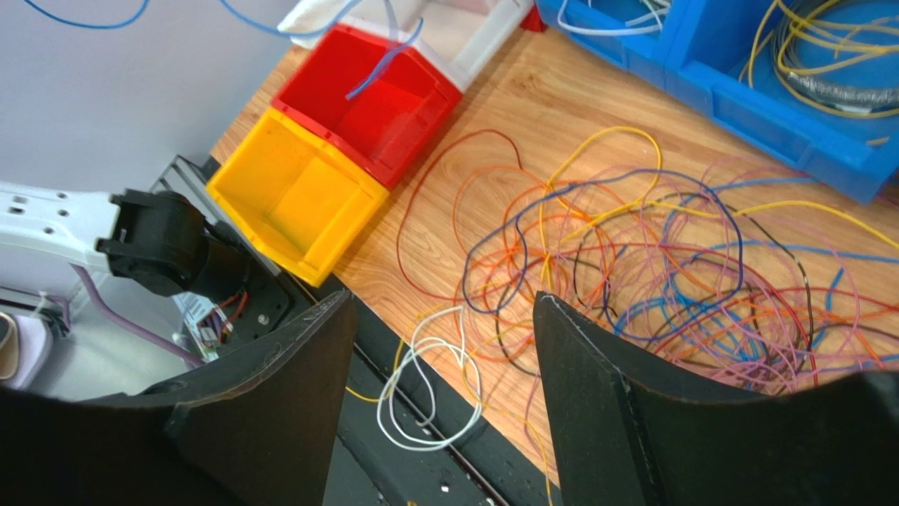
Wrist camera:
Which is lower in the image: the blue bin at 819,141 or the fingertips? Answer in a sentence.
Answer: The fingertips are lower in the image.
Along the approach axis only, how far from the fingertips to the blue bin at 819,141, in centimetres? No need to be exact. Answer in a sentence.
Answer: The blue bin at 819,141 lies ahead of the gripper tips, along the gripper axis, by 14 cm.
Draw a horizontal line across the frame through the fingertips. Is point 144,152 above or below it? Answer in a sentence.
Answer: Point 144,152 appears above the fingertips in the frame.
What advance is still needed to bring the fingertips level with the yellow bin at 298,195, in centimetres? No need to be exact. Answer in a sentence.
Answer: Ignoring sideways offset, the yellow bin at 298,195 is ahead of the fingertips along the tool axis by 32 cm.
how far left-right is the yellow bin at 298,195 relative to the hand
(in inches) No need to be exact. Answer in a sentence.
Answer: The lateral move that lines the hand up with the yellow bin at 298,195 is 7 in to the left.
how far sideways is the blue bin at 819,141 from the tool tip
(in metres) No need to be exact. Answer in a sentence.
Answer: With respect to the gripper tips, the lateral displacement of the blue bin at 819,141 is 0.22 m to the right.
